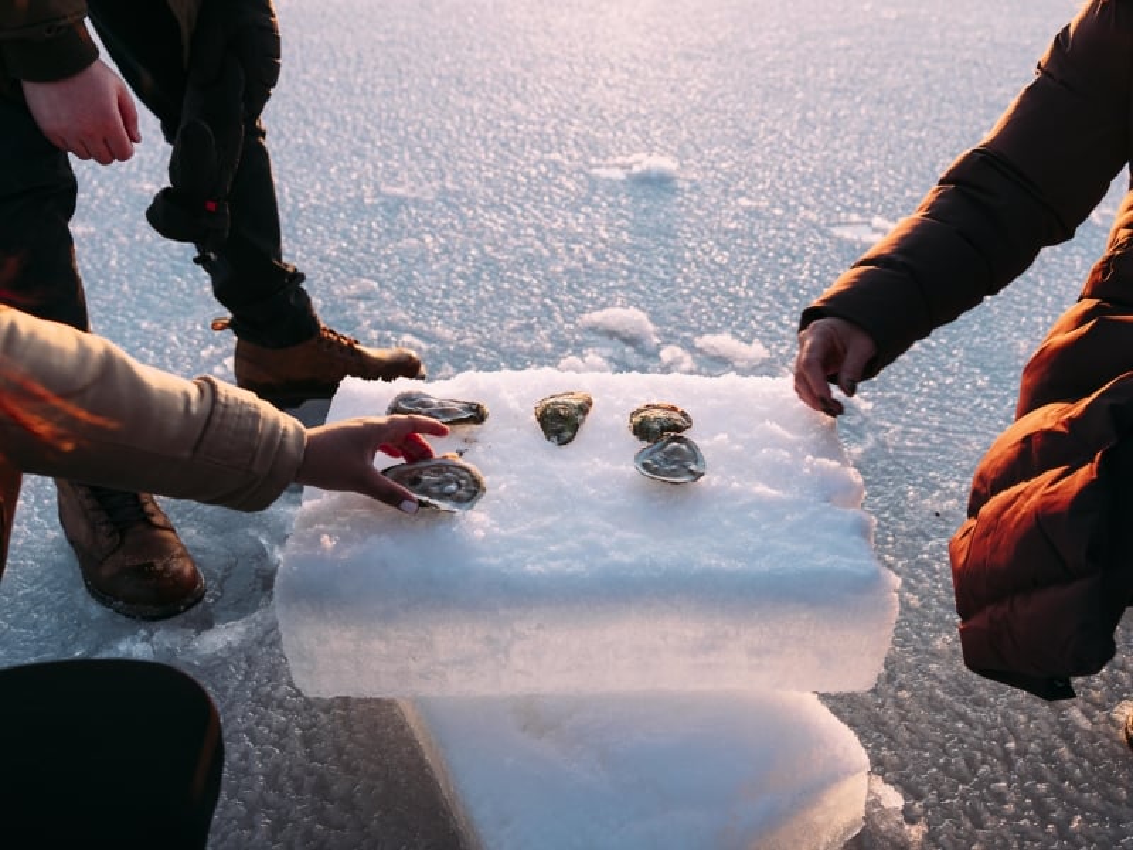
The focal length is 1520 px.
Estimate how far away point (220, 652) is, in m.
1.728
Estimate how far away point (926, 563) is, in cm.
186.4
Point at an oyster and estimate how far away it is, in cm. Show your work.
Pixel: (439, 482)
Edge pixels: (381, 471), (483, 490)
Size in the image = sqrt((483 - 381)^2 + (490 - 471)^2) = 104 px
Real size ≈ 10.2 cm
Depth = focal length * real size / size in the image = 1520 * 10.2 / 104 = 149.1 cm
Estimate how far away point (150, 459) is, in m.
1.320
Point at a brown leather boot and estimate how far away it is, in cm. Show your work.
Pixel: (317, 366)
Edge pixels: (235, 369), (419, 363)
Size in the image = sqrt((419 - 235)^2 + (369 - 363)^2) = 184 px
Real size ≈ 25.9 cm
Depth = focal length * real size / size in the image = 1520 * 25.9 / 184 = 214.0 cm
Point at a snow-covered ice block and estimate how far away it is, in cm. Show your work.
Pixel: (595, 553)
Edge pixels: (276, 582), (871, 531)
Size in the image = sqrt((871 - 276)^2 + (582 - 531)^2) = 597 px
Real size ≈ 56.4 cm
Depth = focal length * real size / size in the image = 1520 * 56.4 / 597 = 143.6 cm
